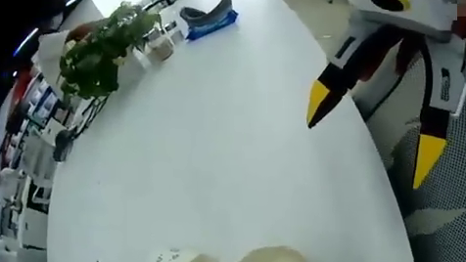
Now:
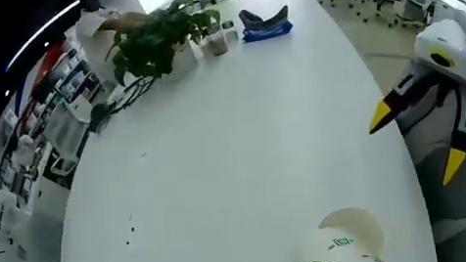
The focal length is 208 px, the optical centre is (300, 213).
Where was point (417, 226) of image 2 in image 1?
[388, 233]
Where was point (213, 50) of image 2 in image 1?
[159, 55]
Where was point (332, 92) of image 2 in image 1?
[278, 80]
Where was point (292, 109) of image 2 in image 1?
[232, 108]
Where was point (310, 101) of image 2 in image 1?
[253, 95]
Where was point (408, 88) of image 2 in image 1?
[350, 56]
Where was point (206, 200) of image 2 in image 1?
[153, 227]
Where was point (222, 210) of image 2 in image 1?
[168, 236]
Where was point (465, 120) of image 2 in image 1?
[440, 90]
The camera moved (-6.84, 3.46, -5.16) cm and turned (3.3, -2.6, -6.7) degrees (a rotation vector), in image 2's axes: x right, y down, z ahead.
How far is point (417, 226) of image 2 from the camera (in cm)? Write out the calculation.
In image 1: (388, 233)
Lens distortion: too large to triangulate
Depth by eye ~ 30.2 cm
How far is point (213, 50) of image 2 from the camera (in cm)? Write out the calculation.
In image 1: (159, 55)
Lens distortion: too large to triangulate
Depth by eye ~ 50.6 cm
